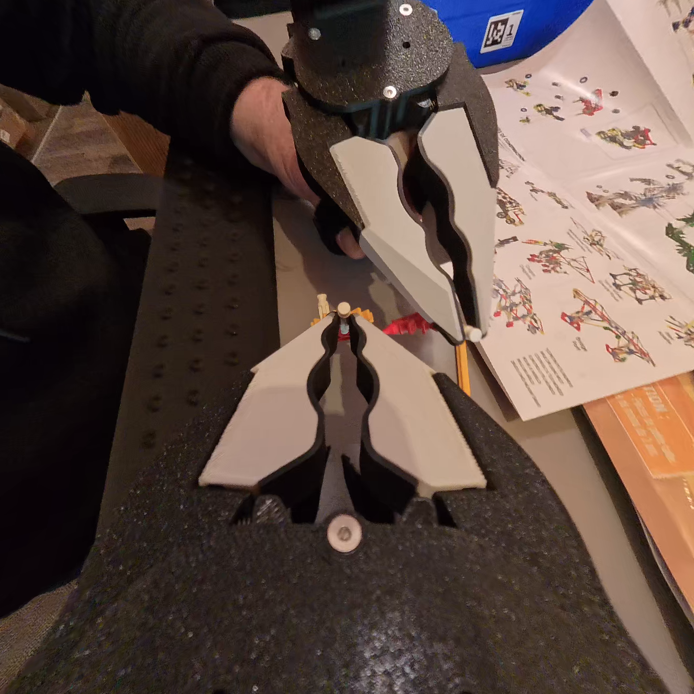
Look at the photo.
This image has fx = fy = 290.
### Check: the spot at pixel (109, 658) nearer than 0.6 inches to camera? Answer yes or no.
No

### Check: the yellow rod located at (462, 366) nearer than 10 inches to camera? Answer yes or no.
Yes

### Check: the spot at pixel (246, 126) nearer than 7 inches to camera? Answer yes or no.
No

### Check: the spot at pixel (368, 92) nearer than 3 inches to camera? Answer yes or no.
No

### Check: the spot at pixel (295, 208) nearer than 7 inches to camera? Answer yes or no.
No

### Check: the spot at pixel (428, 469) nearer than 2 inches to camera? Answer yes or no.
No

